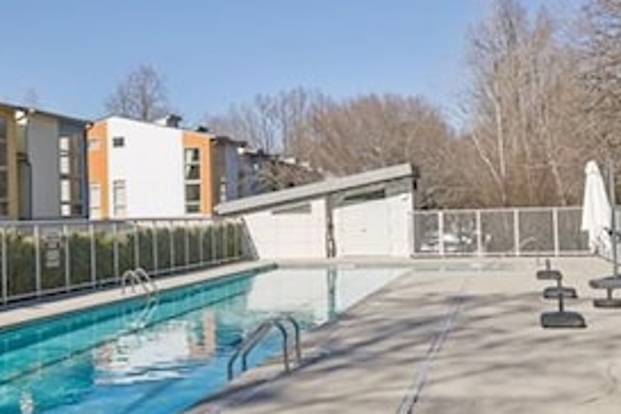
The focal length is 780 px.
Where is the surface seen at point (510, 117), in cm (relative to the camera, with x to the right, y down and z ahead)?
(868, -397, 3562)

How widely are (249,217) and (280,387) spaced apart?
2194cm

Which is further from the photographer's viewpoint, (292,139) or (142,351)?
(292,139)

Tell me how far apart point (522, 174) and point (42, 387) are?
27.4 meters

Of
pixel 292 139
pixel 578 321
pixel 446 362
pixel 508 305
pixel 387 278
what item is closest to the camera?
pixel 446 362

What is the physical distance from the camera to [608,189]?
18.9 m

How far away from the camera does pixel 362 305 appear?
1328 cm

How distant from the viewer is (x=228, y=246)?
26543mm

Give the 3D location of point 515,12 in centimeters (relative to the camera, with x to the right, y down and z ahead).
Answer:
(901, -872, 3609)

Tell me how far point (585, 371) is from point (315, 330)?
385 cm

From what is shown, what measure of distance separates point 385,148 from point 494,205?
11.6 meters

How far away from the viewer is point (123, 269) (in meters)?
19.0

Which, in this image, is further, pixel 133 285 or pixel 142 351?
pixel 133 285

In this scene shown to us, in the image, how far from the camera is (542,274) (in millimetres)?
15024

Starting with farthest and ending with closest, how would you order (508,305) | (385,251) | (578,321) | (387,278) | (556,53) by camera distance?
(556,53) > (385,251) > (387,278) > (508,305) > (578,321)

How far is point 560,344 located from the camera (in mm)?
9087

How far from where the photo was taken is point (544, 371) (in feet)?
24.8

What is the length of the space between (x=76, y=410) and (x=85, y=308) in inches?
253

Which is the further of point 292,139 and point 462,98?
point 292,139

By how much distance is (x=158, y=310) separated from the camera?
15387 millimetres

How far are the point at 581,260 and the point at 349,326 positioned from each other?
52.0 feet

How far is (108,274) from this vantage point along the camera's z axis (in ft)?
59.7

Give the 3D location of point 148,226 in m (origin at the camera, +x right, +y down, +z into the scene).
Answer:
(-4.63, 0.55, 21.82)
